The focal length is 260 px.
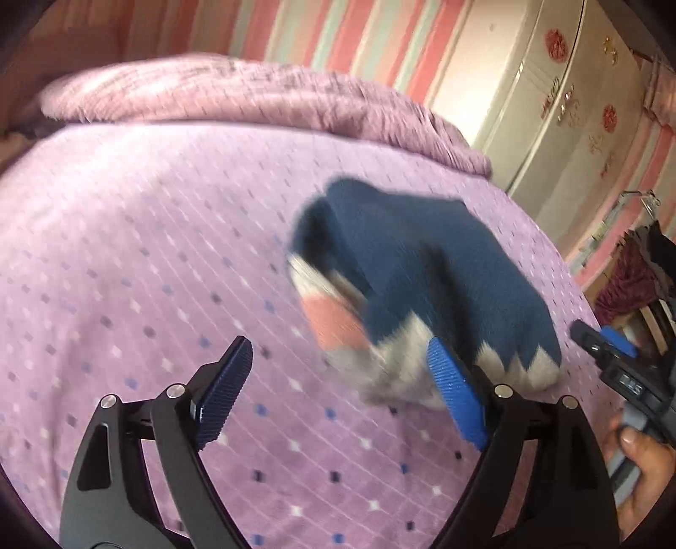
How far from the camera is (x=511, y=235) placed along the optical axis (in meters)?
0.516

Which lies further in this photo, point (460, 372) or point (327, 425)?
point (327, 425)

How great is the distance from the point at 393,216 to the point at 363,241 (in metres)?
0.046

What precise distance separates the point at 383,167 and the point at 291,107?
0.307 metres

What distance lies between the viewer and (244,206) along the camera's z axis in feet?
1.091

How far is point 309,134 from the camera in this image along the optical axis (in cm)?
62.0

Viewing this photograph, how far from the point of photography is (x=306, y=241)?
0.257 meters

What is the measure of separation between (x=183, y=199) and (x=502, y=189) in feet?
4.854

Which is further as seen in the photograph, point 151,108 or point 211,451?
point 151,108

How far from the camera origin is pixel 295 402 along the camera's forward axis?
0.572ft

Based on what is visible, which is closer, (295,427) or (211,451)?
(211,451)

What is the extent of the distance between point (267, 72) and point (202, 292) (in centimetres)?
78.9

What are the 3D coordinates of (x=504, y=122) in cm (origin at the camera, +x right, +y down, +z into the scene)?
(80.9, -72.1, 92.2)

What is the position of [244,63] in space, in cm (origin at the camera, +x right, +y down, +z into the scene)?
(-32.1, -71.3, 64.4)

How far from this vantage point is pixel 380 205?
0.262m

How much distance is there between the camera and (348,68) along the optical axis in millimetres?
1214

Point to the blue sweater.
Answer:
(423, 262)

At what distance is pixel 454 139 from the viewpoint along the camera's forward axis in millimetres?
883
